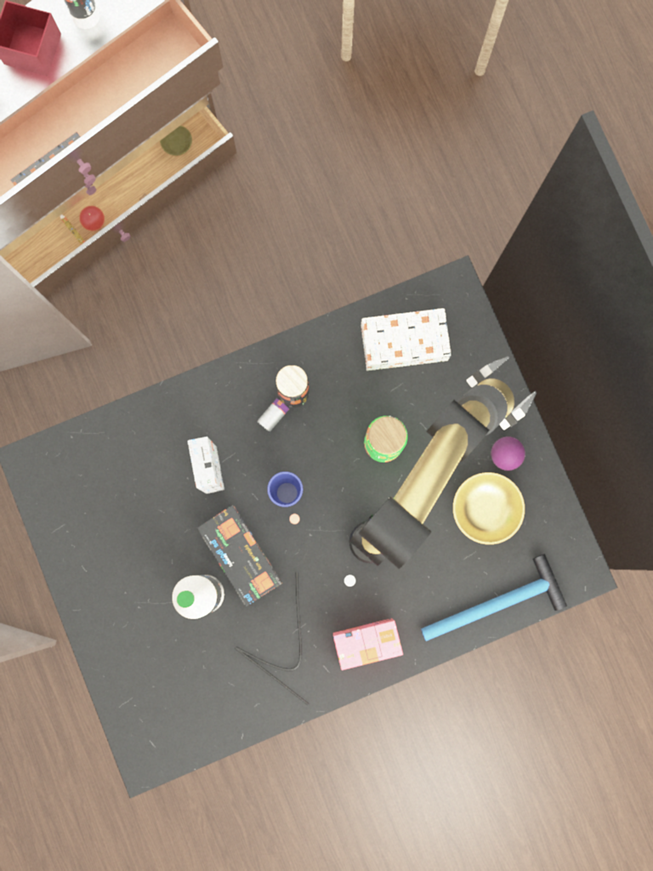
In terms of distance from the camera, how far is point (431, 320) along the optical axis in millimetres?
2110

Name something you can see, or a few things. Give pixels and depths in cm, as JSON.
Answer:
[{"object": "battery", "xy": [273, 415], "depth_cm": 211.2}, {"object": "bottle", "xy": [197, 595], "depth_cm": 185.7}]

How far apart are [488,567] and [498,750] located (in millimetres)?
871

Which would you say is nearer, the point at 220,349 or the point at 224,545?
the point at 224,545

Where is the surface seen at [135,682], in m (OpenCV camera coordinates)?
(-0.376, 0.487, 2.081)

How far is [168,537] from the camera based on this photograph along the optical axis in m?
2.12

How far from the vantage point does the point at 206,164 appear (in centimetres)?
286.4

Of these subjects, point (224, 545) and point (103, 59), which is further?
point (103, 59)

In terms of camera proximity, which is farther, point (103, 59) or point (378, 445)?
point (103, 59)

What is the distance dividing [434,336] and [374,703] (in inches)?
44.45

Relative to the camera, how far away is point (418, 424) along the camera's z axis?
2144 millimetres

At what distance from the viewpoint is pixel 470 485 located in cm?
210.9

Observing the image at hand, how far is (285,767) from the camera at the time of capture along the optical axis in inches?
108.58

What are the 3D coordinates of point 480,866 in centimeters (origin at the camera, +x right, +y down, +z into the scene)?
(39.9, 111.3, 273.0)

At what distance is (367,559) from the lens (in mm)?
2076

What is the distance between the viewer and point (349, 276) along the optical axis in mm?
2915

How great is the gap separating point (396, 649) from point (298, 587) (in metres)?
0.24

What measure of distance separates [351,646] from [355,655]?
0.70 inches
